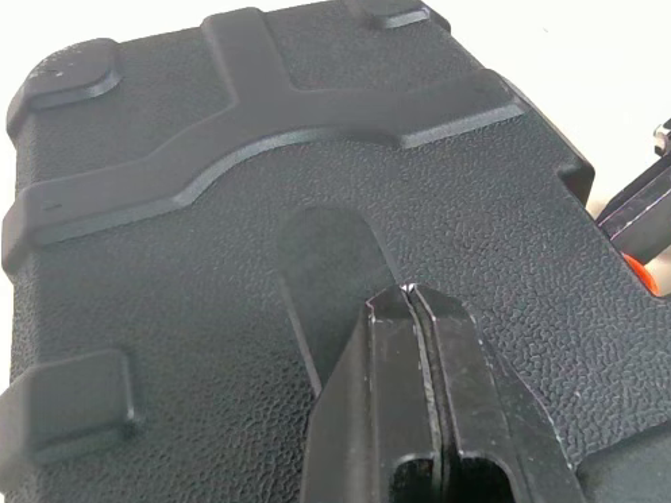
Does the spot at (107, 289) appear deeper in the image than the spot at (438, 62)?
no

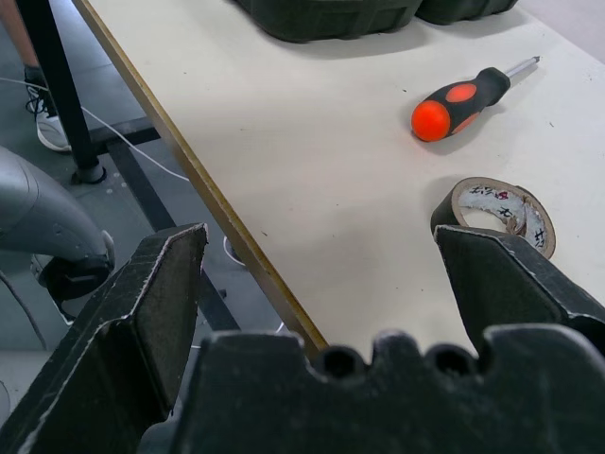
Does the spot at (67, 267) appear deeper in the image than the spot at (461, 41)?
yes

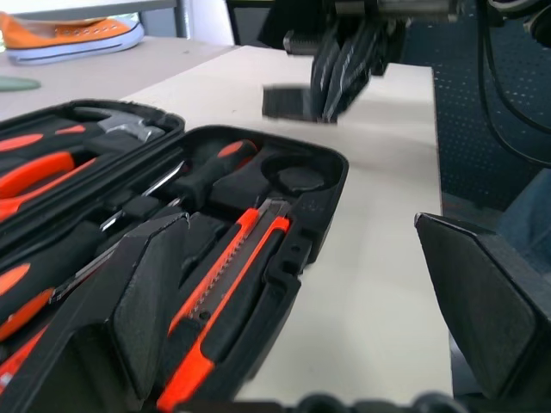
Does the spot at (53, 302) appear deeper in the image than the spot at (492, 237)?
yes

